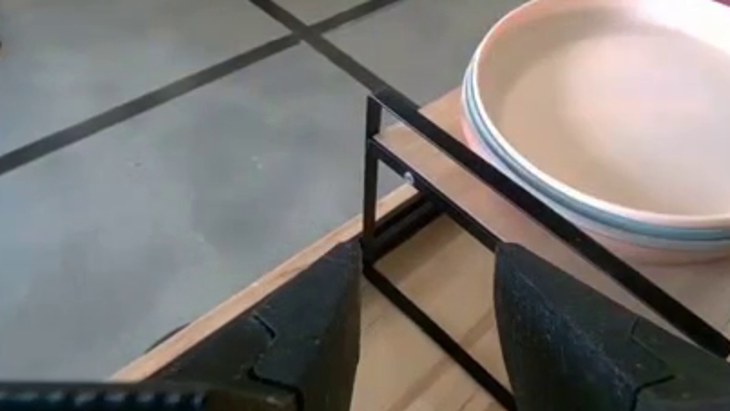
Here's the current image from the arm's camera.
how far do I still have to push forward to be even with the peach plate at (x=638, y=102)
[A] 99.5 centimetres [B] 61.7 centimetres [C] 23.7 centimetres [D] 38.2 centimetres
C

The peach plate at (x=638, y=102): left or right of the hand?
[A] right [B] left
A

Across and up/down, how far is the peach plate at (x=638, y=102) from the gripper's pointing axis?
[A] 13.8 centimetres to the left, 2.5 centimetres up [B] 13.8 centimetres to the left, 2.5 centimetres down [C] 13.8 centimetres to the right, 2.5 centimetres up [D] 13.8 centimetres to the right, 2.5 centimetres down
D

